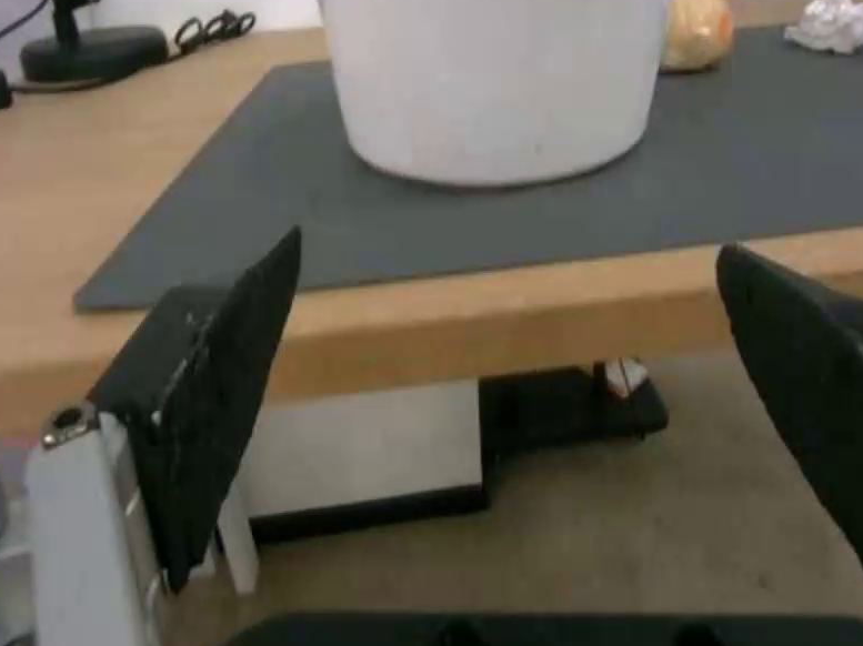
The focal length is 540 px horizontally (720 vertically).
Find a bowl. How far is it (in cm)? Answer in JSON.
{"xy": [494, 44], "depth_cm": 23.9}
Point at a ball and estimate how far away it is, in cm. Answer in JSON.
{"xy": [696, 26], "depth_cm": 42.2}
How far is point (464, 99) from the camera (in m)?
0.252
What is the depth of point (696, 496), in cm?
113.6
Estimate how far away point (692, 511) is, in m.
1.114
